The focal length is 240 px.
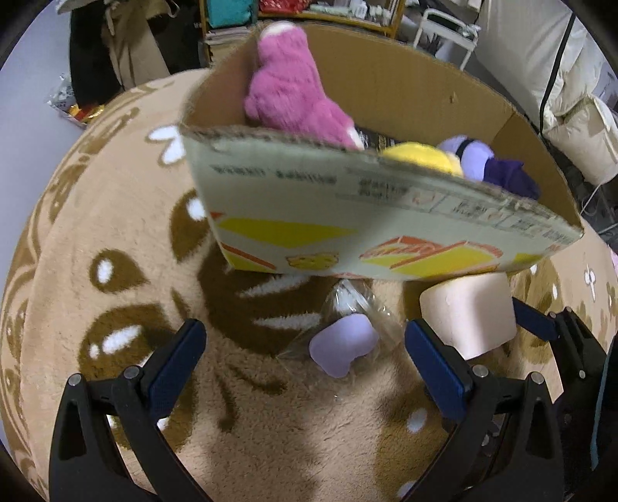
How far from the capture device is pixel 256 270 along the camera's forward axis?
0.145 metres

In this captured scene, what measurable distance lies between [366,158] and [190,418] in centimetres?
17.1

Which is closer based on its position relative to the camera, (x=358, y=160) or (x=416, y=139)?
(x=358, y=160)

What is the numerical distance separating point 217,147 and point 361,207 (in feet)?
0.155

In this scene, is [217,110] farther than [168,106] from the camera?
No

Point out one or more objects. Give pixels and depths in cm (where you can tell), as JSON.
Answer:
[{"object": "pink plush", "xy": [286, 85], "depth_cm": 10.1}, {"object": "purple plush", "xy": [486, 162], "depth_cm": 13.4}, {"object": "brown patterned rug", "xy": [96, 216]}, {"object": "yellow plush", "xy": [425, 154], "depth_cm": 12.3}, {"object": "clear wrapper", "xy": [343, 345]}]

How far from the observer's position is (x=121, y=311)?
0.127 metres

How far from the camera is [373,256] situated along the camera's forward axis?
115mm

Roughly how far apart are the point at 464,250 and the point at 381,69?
145 mm

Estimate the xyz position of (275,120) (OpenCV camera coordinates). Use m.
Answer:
(-0.017, -0.072, 0.116)

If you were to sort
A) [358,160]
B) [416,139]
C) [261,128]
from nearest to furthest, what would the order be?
[358,160]
[261,128]
[416,139]

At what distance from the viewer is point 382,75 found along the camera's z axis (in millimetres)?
141

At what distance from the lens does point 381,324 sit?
150mm

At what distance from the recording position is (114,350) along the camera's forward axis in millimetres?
117

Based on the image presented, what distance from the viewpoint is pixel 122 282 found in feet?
0.438

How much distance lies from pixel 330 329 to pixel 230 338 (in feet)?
0.206

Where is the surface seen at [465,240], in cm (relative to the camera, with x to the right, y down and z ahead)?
(7.4, -0.5, 9.3)

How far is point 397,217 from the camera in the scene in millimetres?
79
